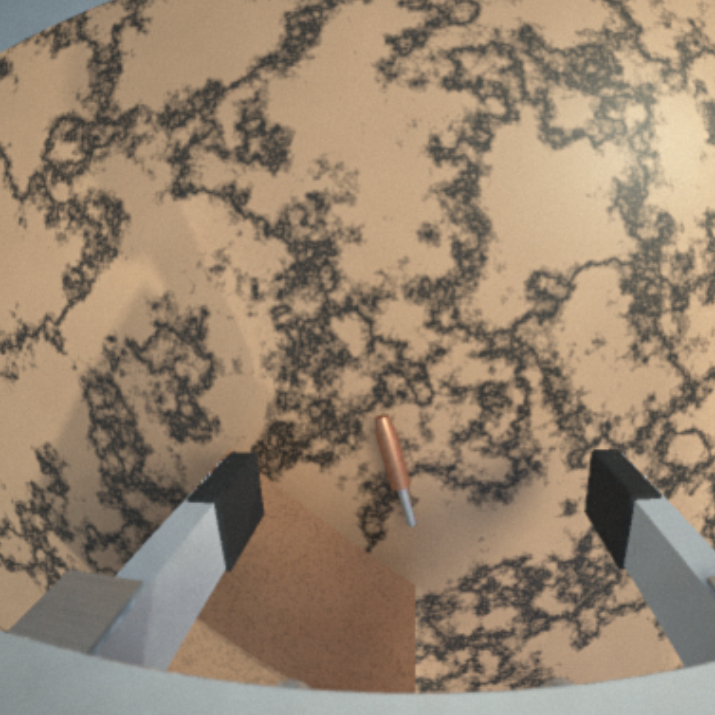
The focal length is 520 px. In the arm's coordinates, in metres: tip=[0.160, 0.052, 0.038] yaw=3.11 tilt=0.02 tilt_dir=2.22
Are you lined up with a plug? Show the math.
Plug: pixel (395, 463)
Spot straight below the gripper: (422, 446)
Offset right in the picture ~ -0.010 m
Offset up in the picture ~ -0.003 m
Picture right, in the arm's axes = (cos(yaw), sin(yaw)) = (cos(3.11), sin(3.11)) = (-1.000, 0.032)
Picture up, in the arm's axes = (-sin(yaw), cos(yaw)) = (-0.032, -1.000)
Move = offset right * picture right + offset up * picture up = -0.010 * (-1.000, 0.032) + (-0.003) * (-0.032, -1.000) = (0.010, 0.003) m
Goal = tip + move = (0.160, 0.052) + (0.010, 0.003) = (0.170, 0.055) m
Length of the move = sqrt(0.010**2 + 0.003**2) = 0.010 m
Lined up (within 0.02 m)? 0.010 < 0.02, so yes
